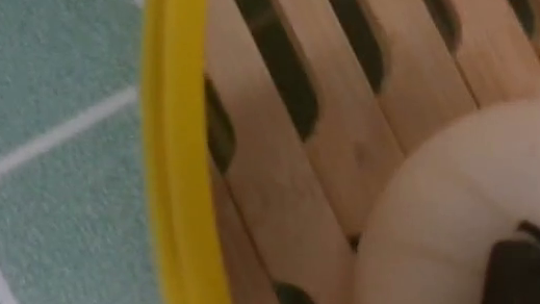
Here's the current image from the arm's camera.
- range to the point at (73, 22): 176 mm.
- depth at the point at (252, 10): 162 mm.
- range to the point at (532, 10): 163 mm.
